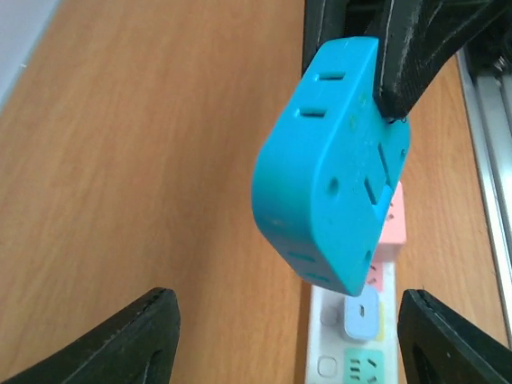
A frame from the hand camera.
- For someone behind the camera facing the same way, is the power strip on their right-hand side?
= yes
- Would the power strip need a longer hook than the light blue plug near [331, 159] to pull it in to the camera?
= yes
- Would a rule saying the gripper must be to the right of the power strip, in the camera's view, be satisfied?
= no
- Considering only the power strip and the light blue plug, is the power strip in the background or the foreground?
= the background
